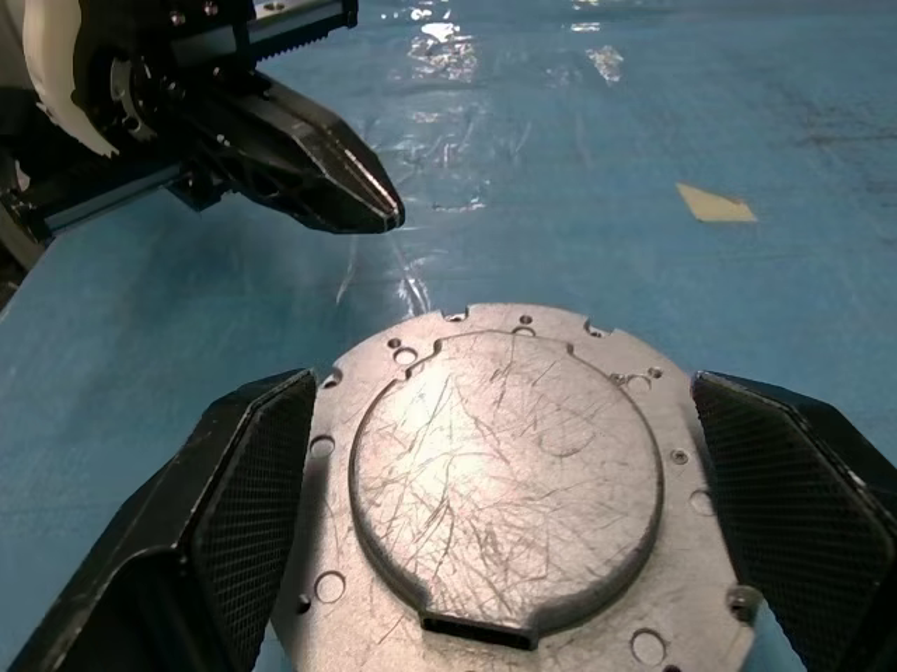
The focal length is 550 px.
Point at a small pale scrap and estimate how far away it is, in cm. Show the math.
Position in the image: (708, 206)
Opposite edges: (684, 200), (756, 220)
Apparent span = √((756 - 684)² + (220 - 200)²) = 75 px
Physical span ≈ 3.0 cm
Depth = focal length × physical span / apparent span = 550 × 3.0 / 75 = 22.0 cm
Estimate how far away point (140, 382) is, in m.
0.179
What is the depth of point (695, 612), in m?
0.077
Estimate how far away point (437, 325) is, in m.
0.117
